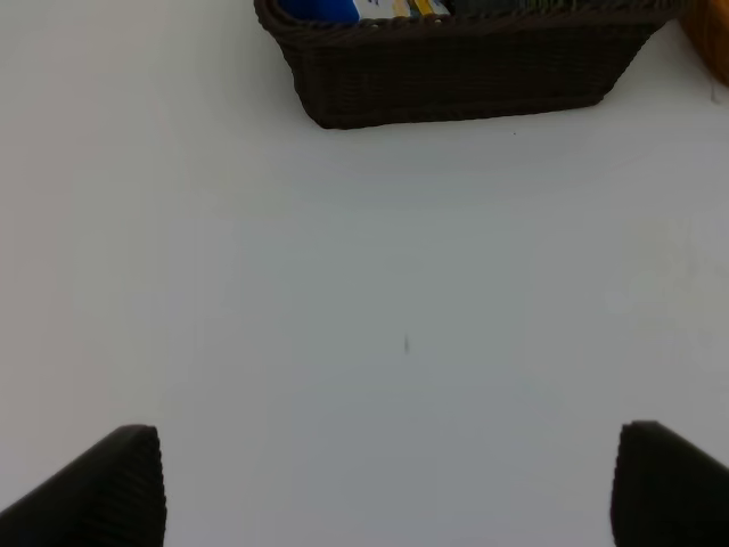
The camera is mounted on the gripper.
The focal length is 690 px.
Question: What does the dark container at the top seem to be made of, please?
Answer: It seems to be made of woven wicker or a similar wicker-like material.

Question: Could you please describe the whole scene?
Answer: A dark woven basket holding a few items, including something blue and something with yellow on it, sits on a pale, smooth surface at the top of the view. Part of an orange-brown object shows at the upper right corner, and most of the surface is empty. Two dark shapes, likely the gripper's fingers, are at the bottom corners.

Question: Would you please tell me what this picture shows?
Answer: It shows a mostly empty pale surface with a dark basket of items at the top and two dark gripper fingers at the bottom corners.

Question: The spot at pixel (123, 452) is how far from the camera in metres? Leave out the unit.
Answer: 0.107

